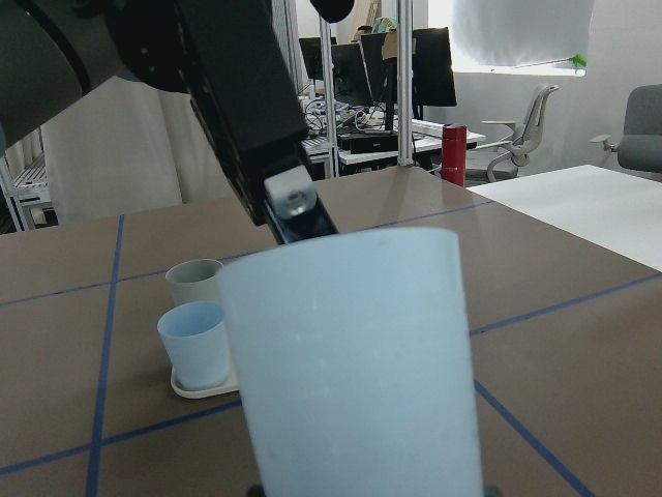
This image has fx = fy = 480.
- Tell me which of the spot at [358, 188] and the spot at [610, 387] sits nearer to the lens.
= spot at [610, 387]
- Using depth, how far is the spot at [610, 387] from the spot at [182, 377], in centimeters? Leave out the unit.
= 46.9
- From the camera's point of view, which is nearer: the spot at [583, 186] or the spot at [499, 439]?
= spot at [499, 439]
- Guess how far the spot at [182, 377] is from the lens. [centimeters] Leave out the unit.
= 54.4
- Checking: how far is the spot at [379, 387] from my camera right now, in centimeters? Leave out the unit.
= 10.8
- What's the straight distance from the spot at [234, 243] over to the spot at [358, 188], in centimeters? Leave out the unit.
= 40.7
